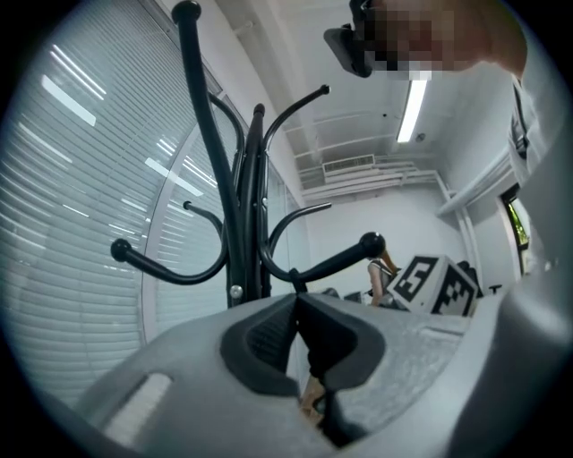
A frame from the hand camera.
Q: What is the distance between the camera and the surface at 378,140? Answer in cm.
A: 205.5 centimetres
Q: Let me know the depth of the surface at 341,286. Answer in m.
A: 2.048 metres
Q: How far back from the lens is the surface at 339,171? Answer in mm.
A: 2200 millimetres
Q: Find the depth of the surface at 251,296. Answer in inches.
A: 5.0 inches
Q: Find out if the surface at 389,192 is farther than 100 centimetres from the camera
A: Yes
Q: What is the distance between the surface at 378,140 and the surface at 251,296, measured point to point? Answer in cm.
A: 313.6 centimetres
